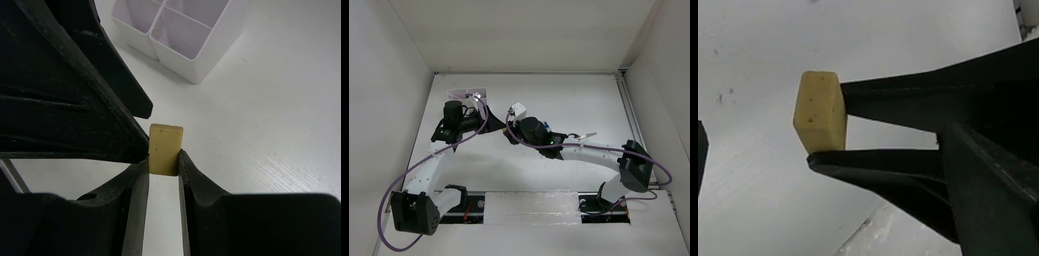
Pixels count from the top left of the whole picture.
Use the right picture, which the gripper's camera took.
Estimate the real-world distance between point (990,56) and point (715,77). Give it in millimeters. 235 mm
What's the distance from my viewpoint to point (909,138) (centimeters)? 54.1 cm
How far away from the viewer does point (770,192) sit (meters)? 0.388 m
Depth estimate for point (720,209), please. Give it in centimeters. 35.2 cm
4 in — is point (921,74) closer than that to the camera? No
